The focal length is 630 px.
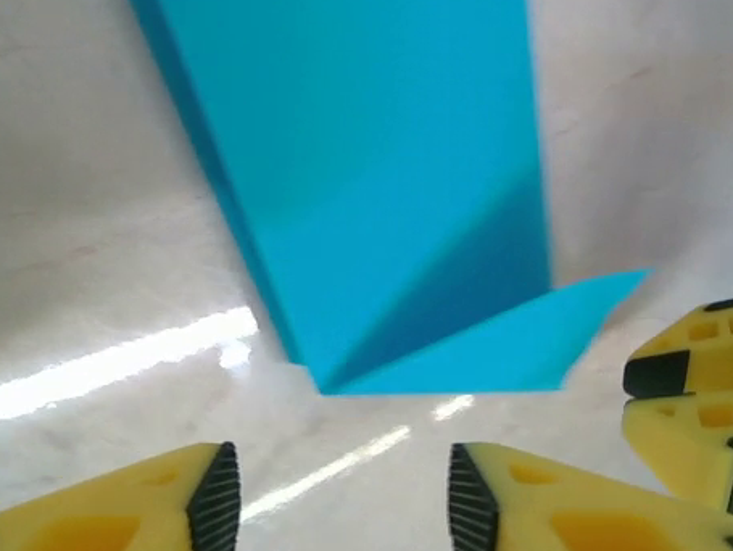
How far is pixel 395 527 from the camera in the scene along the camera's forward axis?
0.201m

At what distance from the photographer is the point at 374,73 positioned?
0.138 m

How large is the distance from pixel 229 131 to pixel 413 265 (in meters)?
0.065

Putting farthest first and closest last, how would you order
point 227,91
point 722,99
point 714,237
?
point 714,237
point 722,99
point 227,91

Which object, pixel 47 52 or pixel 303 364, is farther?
pixel 303 364

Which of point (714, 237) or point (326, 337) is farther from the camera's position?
point (714, 237)

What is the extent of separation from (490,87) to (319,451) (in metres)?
0.105

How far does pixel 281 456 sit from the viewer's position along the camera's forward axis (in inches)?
6.21

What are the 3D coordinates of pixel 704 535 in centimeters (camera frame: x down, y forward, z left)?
(2.6, 6.6, -3.4)

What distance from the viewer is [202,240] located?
12.4 cm

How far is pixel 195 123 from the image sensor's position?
4.53 inches

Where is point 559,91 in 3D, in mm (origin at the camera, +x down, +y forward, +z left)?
(-55, 189, -58)

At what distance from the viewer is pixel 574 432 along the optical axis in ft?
0.878

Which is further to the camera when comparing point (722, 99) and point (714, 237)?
point (714, 237)

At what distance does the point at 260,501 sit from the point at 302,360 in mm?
38

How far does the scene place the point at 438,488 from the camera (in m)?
0.211

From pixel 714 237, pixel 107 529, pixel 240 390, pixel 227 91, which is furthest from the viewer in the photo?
pixel 714 237

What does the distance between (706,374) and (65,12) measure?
0.222m

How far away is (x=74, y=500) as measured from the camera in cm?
7.2

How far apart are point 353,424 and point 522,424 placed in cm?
8.9

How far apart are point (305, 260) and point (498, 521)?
8.1cm

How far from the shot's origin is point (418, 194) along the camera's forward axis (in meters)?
0.158

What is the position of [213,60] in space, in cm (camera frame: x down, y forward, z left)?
(-3.9, 11.2, 2.8)
